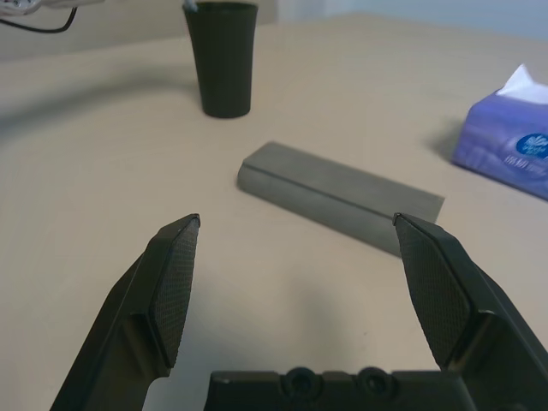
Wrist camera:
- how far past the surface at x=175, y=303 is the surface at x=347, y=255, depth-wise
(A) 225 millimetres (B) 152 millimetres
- B
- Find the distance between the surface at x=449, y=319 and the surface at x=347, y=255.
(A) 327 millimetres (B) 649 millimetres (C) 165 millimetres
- C
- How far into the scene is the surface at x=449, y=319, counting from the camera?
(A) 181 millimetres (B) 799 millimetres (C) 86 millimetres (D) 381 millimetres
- C
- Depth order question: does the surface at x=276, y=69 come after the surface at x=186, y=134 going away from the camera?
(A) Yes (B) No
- A
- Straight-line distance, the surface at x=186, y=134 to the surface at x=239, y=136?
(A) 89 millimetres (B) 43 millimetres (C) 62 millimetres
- C
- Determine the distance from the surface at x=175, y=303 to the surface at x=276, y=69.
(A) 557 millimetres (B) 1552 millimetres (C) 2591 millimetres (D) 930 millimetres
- A
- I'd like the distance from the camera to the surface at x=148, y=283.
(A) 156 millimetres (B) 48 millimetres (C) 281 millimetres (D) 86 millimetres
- D
